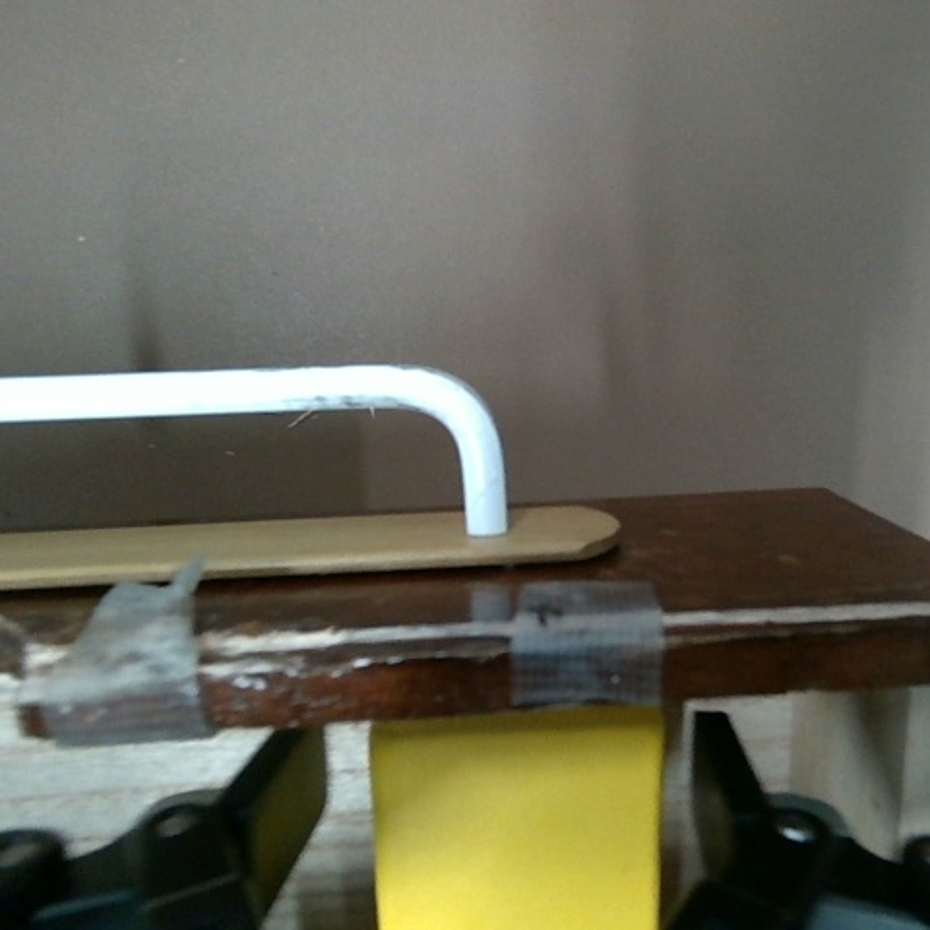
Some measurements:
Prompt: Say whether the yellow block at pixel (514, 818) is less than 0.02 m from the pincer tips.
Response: No.

